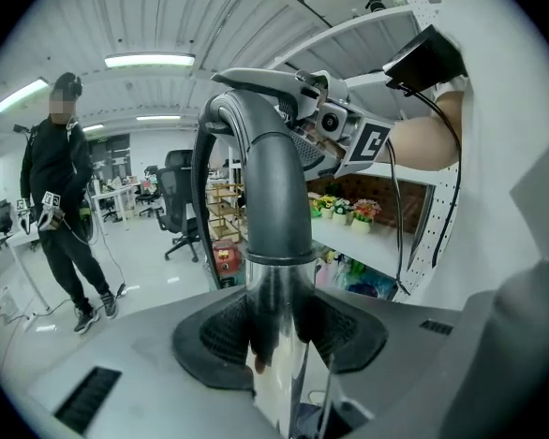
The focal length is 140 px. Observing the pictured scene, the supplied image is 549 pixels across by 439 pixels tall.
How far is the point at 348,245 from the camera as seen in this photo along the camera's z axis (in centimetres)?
72.1

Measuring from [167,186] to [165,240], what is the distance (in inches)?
46.25

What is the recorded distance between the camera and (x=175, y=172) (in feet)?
3.525

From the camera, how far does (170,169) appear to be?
1.031m

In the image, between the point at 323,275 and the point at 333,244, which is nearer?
the point at 333,244

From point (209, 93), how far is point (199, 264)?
12.548ft

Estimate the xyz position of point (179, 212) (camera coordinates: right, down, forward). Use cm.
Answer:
(-94.5, -7.1, 126.2)

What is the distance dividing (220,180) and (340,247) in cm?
284.3

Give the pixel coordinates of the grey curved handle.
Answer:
(265,155)

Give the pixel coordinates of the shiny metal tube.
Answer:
(279, 372)

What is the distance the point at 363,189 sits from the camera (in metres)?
1.114

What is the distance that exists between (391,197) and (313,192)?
78.5 cm

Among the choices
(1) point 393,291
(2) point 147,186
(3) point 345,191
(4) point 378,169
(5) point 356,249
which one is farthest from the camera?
(2) point 147,186

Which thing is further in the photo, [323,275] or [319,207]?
[319,207]

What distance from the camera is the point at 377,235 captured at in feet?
2.607

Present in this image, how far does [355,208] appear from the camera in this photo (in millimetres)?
813

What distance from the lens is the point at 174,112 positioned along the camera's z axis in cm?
301.2

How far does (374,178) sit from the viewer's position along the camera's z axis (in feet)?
3.354

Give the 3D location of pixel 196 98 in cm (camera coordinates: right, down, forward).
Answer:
(-206.7, -315.6, 275.3)
